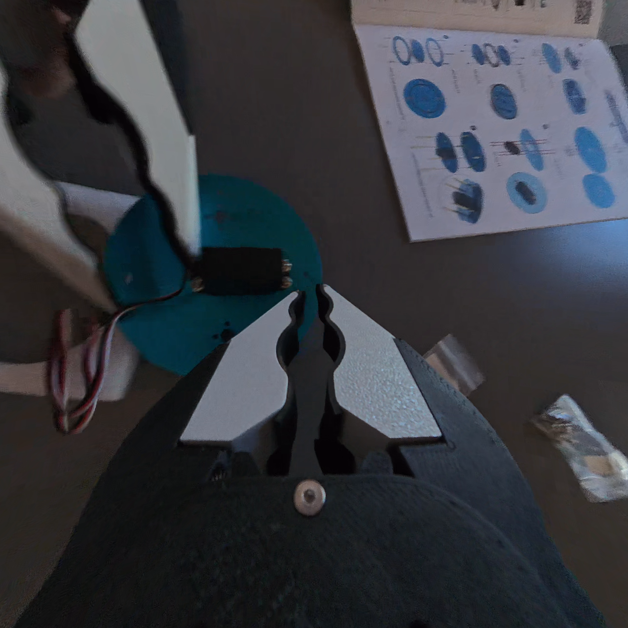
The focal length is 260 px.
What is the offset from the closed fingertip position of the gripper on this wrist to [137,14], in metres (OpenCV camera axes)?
(-0.060, -0.091, -0.061)

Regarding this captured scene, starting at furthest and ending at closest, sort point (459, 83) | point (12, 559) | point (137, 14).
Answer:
1. point (459, 83)
2. point (12, 559)
3. point (137, 14)

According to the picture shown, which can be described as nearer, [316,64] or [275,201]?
[275,201]

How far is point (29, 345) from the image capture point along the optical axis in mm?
144

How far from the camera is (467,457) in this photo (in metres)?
0.060

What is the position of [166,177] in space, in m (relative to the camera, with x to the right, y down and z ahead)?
(-0.061, -0.057, 0.110)

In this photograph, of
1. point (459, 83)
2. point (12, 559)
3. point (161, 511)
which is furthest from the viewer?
point (459, 83)

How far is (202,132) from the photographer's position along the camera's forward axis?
0.618 ft

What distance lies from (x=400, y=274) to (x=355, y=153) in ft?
0.340

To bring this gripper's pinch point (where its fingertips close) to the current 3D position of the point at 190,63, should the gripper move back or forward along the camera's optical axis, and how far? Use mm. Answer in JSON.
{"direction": "forward", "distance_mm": 45}

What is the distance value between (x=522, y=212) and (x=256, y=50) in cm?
25.6

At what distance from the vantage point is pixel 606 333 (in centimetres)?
21.3

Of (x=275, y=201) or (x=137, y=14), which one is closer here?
(x=137, y=14)

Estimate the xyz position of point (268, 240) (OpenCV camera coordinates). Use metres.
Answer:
(-0.028, -0.044, 0.159)

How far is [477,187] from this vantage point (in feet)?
0.725

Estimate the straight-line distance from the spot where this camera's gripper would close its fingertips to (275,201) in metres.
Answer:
0.061

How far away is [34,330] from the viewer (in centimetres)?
14.6

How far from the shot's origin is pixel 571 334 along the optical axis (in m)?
0.207

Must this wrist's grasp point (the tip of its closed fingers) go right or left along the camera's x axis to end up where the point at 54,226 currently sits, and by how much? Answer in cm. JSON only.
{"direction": "left", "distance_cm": 9.0}

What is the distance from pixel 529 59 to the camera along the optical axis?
261 mm

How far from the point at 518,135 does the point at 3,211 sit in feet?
1.153

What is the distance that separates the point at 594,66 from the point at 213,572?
0.491m

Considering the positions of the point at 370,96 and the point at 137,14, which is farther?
the point at 370,96

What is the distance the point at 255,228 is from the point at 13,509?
18.8 cm

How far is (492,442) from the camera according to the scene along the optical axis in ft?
0.208

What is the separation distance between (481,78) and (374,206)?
183 mm

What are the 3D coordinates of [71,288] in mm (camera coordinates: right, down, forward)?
(-141, -15, 153)
